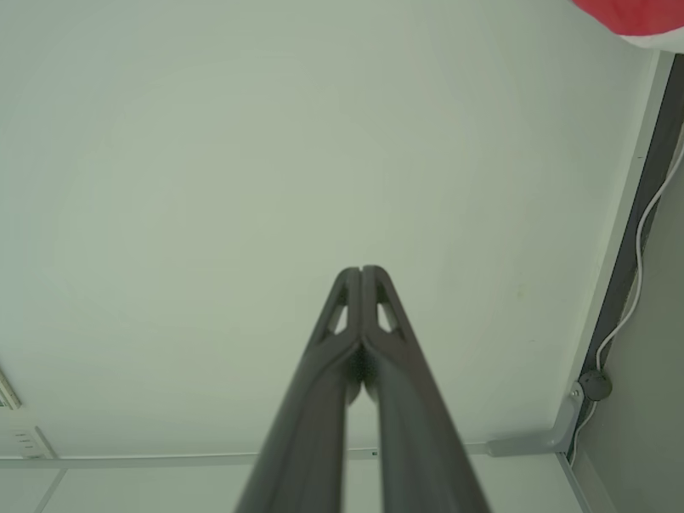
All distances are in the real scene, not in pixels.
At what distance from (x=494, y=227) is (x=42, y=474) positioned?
1003mm

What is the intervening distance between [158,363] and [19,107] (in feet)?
1.472

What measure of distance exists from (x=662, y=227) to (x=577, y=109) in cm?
21.7

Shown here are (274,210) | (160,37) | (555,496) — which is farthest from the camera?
(555,496)

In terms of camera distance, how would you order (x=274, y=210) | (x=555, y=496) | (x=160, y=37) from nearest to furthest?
(x=160, y=37) < (x=274, y=210) < (x=555, y=496)

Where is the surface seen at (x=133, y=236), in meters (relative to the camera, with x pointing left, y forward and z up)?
(0.305, 0.623, 0.030)

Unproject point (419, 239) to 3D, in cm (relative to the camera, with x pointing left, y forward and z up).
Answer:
(-11.8, 63.4, 2.6)

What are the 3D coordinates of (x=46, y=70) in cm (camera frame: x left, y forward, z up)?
(36.0, 50.3, 22.8)

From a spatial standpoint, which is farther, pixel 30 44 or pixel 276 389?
pixel 276 389

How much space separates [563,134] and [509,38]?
0.151 meters

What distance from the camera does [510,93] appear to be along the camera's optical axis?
52.8 centimetres

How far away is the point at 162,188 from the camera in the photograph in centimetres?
58.5

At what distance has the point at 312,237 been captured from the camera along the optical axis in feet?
2.063

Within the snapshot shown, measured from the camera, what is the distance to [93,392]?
788mm

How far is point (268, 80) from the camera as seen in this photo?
0.514 m

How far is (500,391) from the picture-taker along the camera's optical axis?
0.799 meters

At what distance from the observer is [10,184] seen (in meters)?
0.580

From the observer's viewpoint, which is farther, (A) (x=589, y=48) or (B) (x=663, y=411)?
(B) (x=663, y=411)

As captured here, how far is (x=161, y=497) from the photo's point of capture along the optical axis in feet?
2.693

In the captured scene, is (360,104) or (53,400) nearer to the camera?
(360,104)

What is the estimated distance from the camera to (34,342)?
727 mm

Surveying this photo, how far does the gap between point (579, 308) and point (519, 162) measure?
297mm

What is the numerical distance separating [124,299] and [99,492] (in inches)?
17.44
